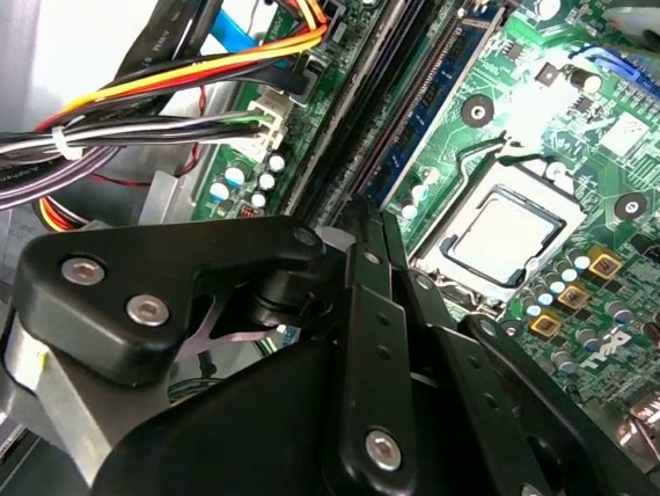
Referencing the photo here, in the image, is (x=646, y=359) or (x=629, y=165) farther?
(x=646, y=359)

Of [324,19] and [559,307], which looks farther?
[559,307]

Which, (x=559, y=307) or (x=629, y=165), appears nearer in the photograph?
(x=629, y=165)

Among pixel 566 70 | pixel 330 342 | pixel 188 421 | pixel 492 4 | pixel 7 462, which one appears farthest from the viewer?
pixel 7 462

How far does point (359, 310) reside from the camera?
0.313 feet

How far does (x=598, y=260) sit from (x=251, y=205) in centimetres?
14.4

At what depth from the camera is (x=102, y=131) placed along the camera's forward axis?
128mm

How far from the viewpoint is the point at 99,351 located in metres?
0.070

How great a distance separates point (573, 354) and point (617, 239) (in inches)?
2.50

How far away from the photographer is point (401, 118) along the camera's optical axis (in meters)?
0.170

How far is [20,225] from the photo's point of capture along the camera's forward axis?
0.549ft

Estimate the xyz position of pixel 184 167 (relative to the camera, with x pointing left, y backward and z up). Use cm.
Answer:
(6.3, -20.0, 3.5)

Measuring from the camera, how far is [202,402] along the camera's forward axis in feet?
0.221

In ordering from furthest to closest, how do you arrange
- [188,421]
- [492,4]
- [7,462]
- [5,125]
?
[5,125] → [7,462] → [492,4] → [188,421]

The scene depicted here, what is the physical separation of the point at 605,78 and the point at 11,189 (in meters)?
0.196

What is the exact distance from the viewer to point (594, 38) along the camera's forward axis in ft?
0.505

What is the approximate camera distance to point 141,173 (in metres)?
0.210

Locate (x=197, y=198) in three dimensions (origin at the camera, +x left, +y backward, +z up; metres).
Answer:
(0.058, -0.200, 0.021)

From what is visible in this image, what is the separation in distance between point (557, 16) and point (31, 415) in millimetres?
181

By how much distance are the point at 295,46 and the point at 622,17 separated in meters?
0.088

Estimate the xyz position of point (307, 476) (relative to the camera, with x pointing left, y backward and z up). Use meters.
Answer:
(0.003, -0.063, -0.032)

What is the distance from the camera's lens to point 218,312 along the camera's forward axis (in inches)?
4.13

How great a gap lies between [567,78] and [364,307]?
0.403 feet
